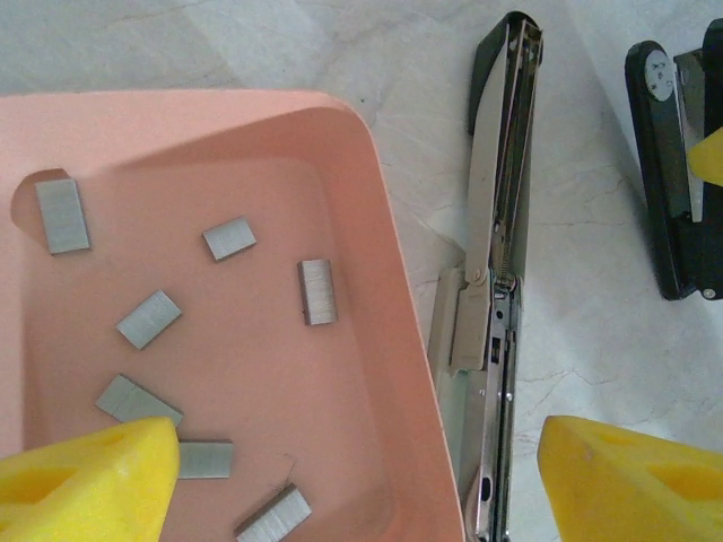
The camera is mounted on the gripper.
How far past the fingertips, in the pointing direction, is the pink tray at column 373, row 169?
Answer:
The pink tray at column 373, row 169: 3.7 inches.
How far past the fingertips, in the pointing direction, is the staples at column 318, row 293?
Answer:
The staples at column 318, row 293: 3.7 inches.
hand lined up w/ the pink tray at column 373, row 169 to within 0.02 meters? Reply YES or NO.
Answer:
NO
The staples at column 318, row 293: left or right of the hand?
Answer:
Left, that's it.
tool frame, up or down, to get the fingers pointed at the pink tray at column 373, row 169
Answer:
Go up.
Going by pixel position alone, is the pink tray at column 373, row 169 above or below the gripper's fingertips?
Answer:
The pink tray at column 373, row 169 appears above the gripper's fingertips in the picture.
